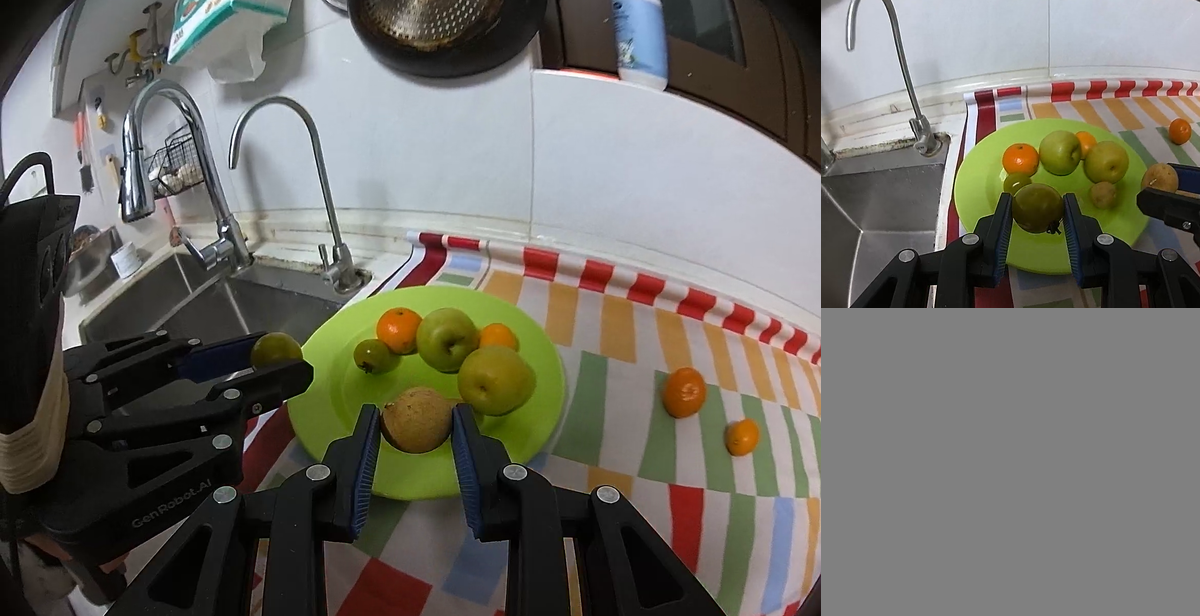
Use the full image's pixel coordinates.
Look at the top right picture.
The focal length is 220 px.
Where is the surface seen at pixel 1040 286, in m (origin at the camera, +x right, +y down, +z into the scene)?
(0.022, 0.114, 0.159)

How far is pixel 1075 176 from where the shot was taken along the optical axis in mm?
245

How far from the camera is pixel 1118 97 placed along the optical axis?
1.274 ft

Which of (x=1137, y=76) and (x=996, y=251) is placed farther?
(x=1137, y=76)

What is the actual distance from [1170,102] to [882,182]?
1.906 feet

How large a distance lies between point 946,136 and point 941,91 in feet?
0.297

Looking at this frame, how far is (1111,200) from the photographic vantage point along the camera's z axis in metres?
0.194

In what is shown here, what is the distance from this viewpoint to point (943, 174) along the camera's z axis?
0.999ft

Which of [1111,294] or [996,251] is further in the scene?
[996,251]

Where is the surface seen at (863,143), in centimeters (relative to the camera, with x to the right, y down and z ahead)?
(-30.4, -1.7, 36.9)

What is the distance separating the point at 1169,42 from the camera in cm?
32.6

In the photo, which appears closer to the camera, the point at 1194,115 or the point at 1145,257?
the point at 1145,257

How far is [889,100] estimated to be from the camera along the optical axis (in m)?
0.371

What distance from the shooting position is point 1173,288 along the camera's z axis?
0.044 metres

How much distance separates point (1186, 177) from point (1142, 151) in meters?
0.177

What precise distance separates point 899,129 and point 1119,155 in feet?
1.232

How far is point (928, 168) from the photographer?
318 mm
